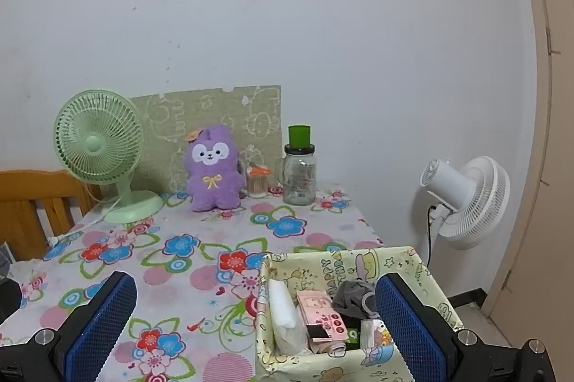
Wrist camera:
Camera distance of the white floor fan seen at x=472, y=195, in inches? About 25.1 inches from the camera.
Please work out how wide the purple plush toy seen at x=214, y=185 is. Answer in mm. About 124 millimetres, judging by the image.
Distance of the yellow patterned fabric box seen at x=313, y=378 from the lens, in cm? 20.0 centimetres from the camera.
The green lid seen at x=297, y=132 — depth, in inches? About 25.4 inches.
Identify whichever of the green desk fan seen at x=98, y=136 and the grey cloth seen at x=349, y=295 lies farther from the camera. The green desk fan, it's more distant.
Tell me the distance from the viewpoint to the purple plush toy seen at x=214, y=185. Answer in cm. About 67.8 centimetres.
